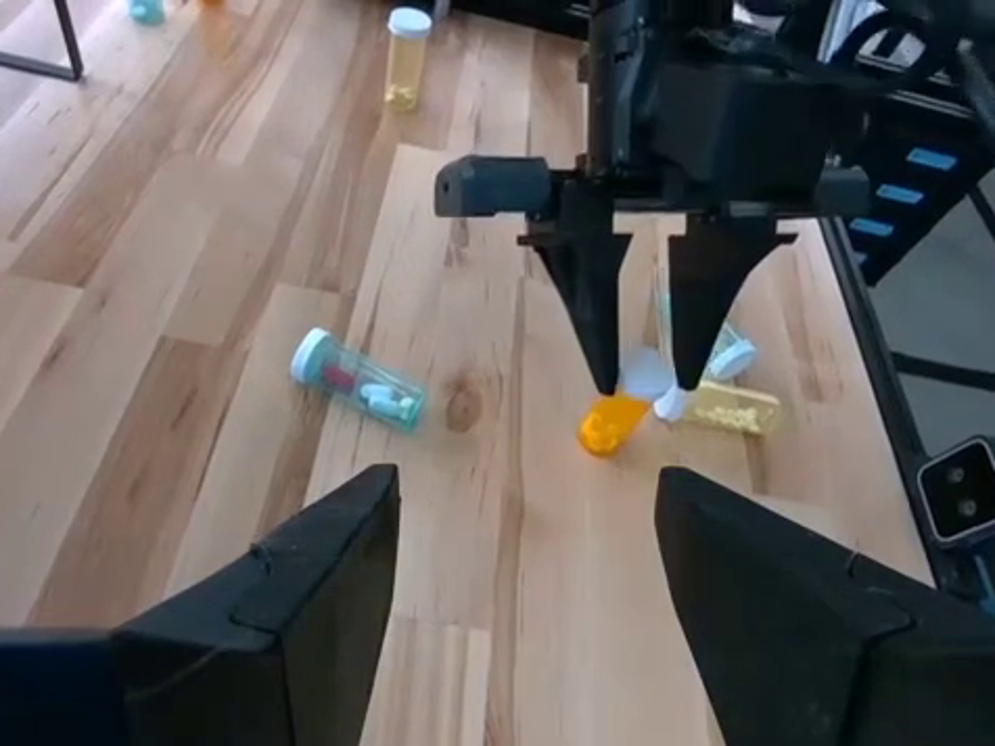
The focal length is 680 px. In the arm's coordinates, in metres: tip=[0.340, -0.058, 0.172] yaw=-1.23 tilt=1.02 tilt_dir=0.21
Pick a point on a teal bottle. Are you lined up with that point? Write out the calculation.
Teal bottle: at (362, 381)
Spot straight below the gripper: (408, 727)
Offset right in the image ≈ -0.034 m
Offset up in the image ≈ 0.152 m
Image right, in the arm's axes = (cos(yaw), sin(yaw)) = (cos(-1.23), sin(-1.23)) = (0.334, -0.942)
Image up, in the arm's axes = (-sin(yaw), cos(yaw)) = (0.942, 0.334)
Move = offset right × image right + offset up × image up = -0.034 × (0.334, -0.942) + 0.152 × (0.942, 0.334) = (0.132, 0.083) m
Target = tip + move = (0.340, -0.058) + (0.132, 0.083) = (0.472, 0.025) m
Length of the move = √(0.132² + 0.083²) = 0.156 m
Lined up (within 0.02 m)? 0.156 ≥ 0.02, so no
